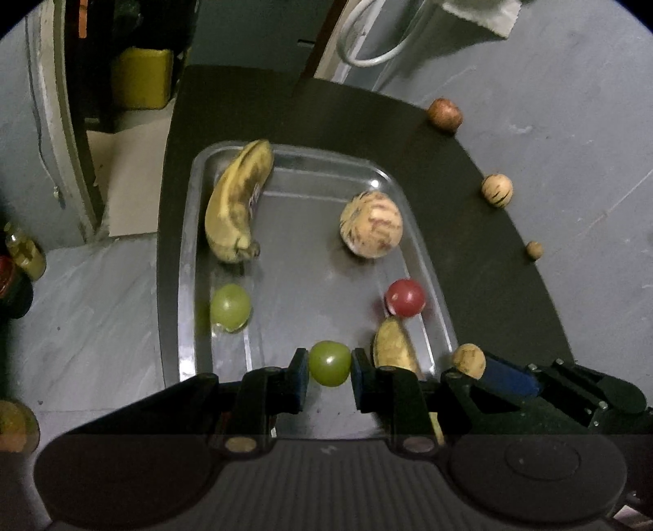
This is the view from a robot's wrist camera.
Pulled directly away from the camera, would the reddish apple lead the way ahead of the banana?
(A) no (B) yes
B
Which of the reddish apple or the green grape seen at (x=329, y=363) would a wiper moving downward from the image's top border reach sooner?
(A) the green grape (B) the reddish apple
B
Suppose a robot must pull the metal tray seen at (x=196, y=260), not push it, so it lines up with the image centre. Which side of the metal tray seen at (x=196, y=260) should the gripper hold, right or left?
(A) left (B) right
B
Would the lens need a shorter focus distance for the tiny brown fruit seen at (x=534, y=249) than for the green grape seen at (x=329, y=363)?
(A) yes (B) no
B
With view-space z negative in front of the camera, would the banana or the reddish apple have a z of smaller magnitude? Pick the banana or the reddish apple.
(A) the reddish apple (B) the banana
B
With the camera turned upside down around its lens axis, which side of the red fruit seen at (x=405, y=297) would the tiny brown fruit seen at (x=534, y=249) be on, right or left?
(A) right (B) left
B
